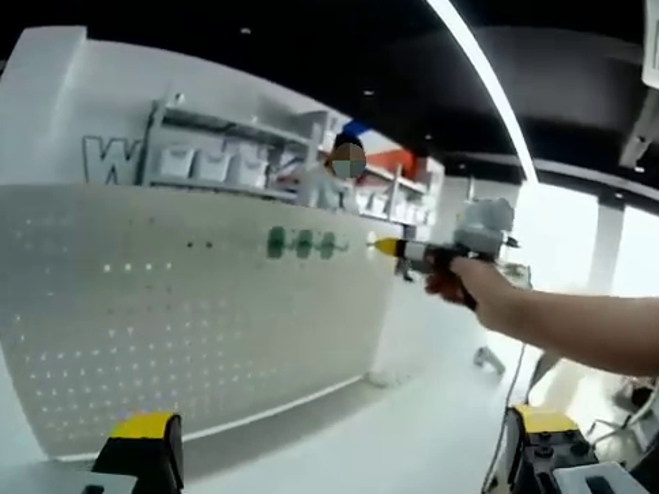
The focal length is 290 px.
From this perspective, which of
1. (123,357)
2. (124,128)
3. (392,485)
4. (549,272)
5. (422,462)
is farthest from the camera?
(549,272)

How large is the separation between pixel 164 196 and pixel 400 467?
51.2 cm

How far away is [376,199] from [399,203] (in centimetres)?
79.7

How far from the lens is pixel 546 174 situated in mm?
4295

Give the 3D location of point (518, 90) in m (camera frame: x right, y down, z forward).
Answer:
(1.983, -1.770, 2.298)

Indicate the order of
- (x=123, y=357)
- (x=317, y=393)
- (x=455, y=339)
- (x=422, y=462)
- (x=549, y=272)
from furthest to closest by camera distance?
(x=549, y=272)
(x=455, y=339)
(x=317, y=393)
(x=422, y=462)
(x=123, y=357)

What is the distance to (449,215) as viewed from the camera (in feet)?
17.95

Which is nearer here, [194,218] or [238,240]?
[194,218]

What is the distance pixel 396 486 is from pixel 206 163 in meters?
2.28

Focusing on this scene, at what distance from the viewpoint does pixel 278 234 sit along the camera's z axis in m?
0.41

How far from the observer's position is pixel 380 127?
4.04 m

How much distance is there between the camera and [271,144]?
3.01 meters

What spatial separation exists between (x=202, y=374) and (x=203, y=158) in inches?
80.80

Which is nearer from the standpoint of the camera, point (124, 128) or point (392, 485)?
point (392, 485)

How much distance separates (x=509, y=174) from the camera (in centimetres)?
490.6

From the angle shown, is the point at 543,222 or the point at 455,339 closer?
the point at 455,339

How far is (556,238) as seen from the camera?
420.0 centimetres

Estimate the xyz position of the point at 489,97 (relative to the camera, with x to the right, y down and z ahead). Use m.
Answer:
(1.803, -1.796, 2.654)

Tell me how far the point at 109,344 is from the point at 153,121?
104.45 inches

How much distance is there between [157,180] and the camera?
177.1 cm

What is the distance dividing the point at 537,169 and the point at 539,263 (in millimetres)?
1788

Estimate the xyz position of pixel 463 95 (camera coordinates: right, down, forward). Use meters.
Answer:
(1.524, -1.815, 2.793)

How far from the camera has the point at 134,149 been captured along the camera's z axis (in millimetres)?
2077
